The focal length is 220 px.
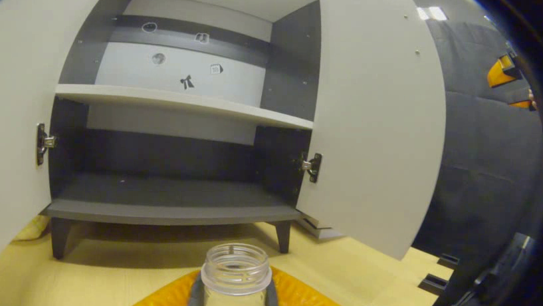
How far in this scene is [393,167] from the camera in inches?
10.53

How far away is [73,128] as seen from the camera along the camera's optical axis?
0.921ft

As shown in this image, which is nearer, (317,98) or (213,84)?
(317,98)

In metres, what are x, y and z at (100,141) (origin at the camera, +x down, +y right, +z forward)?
(-0.043, -0.414, 0.399)

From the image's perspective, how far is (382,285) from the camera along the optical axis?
0.32m

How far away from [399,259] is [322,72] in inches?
16.39

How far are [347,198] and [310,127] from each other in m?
0.17

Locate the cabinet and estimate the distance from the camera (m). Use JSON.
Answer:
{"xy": [167, 191], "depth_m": 0.378}

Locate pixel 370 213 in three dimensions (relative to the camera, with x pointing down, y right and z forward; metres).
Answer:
(0.097, 0.152, 0.283)

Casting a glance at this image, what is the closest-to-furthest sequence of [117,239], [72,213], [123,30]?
[72,213] < [117,239] < [123,30]

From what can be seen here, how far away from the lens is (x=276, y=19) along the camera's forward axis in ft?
2.03

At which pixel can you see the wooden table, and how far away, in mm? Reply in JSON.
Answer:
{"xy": [100, 277], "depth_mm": 189}

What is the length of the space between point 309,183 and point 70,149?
0.49 meters

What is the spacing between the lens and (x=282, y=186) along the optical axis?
1.585 feet

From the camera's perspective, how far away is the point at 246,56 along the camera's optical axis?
60.5 centimetres

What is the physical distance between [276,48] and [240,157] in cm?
41.0

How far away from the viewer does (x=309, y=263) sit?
15.24 inches

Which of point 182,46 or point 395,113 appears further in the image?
point 182,46

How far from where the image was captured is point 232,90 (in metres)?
0.60
